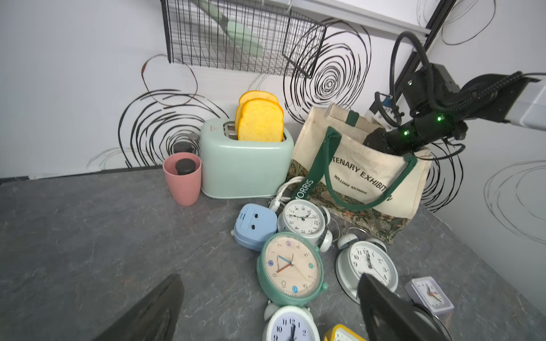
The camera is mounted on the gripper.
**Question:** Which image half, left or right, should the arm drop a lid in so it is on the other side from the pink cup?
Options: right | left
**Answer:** right

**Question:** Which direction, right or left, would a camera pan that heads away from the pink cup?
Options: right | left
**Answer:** right

